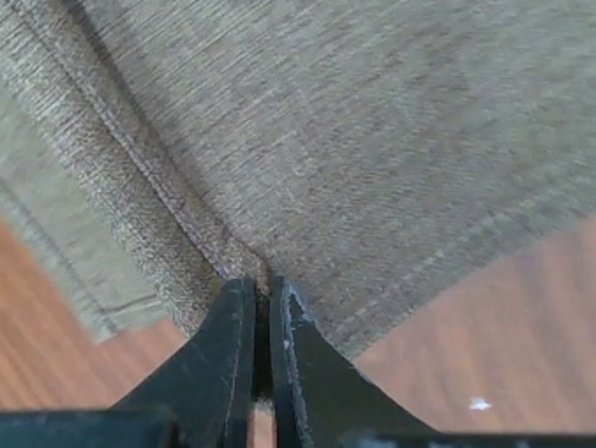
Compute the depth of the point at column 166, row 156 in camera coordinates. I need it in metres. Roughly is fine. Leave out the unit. 0.18
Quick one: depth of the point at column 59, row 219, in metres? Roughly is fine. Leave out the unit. 0.22
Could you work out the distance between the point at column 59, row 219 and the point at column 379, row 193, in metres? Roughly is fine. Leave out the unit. 0.10
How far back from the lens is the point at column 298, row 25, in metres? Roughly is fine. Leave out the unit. 0.17
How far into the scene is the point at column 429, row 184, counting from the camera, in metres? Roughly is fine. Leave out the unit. 0.18
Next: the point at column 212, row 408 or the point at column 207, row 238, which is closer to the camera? point at column 212, row 408
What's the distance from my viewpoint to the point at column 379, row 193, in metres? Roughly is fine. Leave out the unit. 0.18
